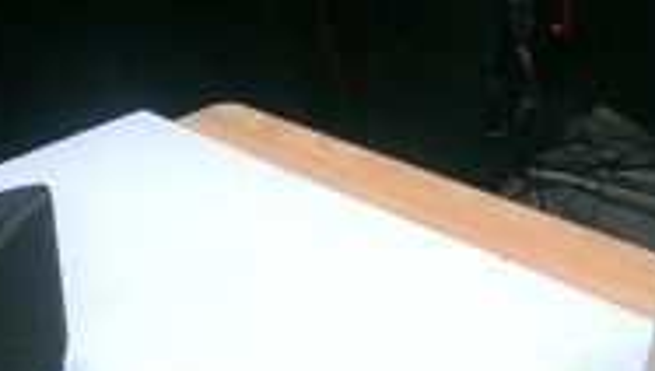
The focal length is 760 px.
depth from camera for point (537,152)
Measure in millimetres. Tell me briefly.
Point (537,152) has a depth from the camera of 2036 mm.

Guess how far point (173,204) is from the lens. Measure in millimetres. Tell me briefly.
In this image, the depth of point (173,204) is roughly 564 mm.

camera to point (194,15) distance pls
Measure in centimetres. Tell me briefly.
Point (194,15) sits 143.6 cm from the camera.

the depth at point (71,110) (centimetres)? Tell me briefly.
The z-distance from the camera to point (71,110) is 131.1 cm.

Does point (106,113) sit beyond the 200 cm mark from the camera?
no

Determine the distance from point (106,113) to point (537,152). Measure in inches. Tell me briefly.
The real-world distance between point (106,113) and point (537,152) is approximately 46.1 in.

